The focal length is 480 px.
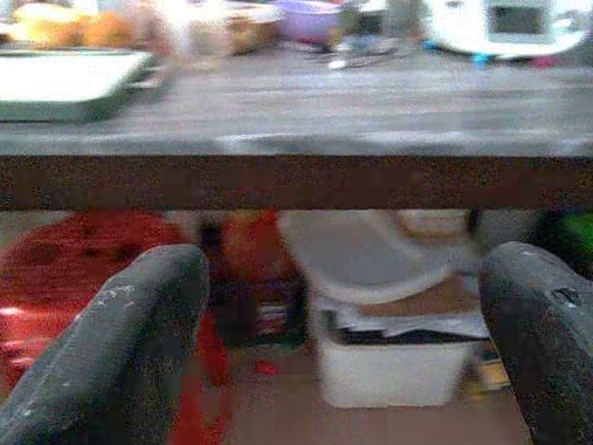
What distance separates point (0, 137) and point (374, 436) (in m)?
0.837

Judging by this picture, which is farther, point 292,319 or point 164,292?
point 292,319

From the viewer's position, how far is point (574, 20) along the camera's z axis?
0.780 m

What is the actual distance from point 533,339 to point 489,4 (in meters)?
0.856

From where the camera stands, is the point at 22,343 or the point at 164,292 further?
the point at 22,343

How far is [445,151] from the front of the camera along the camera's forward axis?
45.1cm

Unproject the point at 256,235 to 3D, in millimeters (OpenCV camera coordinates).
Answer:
(-87, 31, 1053)

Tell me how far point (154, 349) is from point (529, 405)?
0.062 meters

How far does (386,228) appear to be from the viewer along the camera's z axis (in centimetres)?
106.5

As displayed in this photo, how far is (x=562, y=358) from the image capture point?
6.8 centimetres

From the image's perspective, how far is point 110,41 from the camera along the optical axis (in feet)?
2.441

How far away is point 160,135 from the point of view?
1.494ft

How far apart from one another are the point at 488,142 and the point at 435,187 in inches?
2.68

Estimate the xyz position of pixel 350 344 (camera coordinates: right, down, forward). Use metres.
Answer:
(0.103, 0.233, 0.893)

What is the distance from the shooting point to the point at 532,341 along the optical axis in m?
0.077

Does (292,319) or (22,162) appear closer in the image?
(22,162)

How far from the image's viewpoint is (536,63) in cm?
78.5

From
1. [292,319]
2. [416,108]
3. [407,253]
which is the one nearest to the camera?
[416,108]

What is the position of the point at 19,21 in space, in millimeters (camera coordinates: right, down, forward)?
(-443, -321, 791)

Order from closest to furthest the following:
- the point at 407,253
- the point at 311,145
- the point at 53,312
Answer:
the point at 311,145 < the point at 53,312 < the point at 407,253

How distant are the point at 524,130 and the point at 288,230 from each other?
0.645m

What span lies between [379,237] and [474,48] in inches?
16.80

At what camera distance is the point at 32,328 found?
0.629 m
